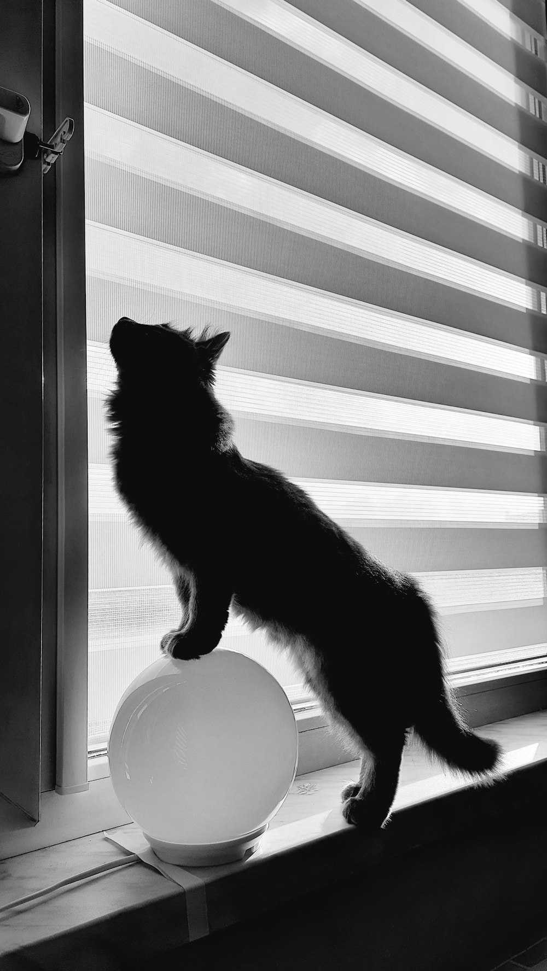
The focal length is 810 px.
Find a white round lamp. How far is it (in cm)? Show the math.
Position in the image: (203, 756)
Edge pixels: (193, 865), (213, 651)
Span in the image = √((213 - 193)² + (865 - 651)²) = 215 px
Actual span ≈ 20.6 cm
Distance = focal length × actual span / span in the image = 810 × 20.6 / 215 = 77.6 cm
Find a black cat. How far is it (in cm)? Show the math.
Position in the image: (275, 566)
Edge pixels: (112, 333), (469, 772)
Span in the image = √((469 - 112)² + (772 - 333)²) = 566 px
Actual span ≈ 61.8 cm
Distance = focal length × actual span / span in the image = 810 × 61.8 / 566 = 88.4 cm
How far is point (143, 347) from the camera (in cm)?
84.3
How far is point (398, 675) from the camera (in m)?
0.921
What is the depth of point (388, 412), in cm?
131.1
